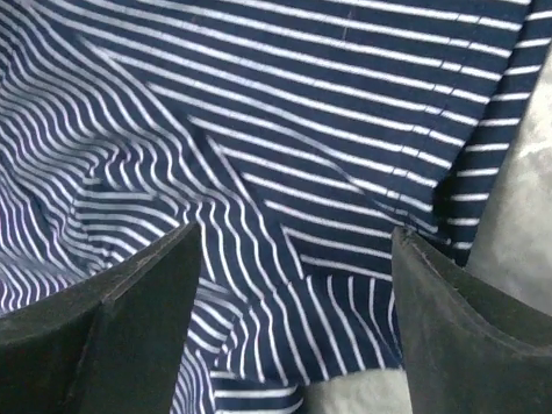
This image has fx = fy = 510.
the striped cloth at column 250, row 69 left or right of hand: left
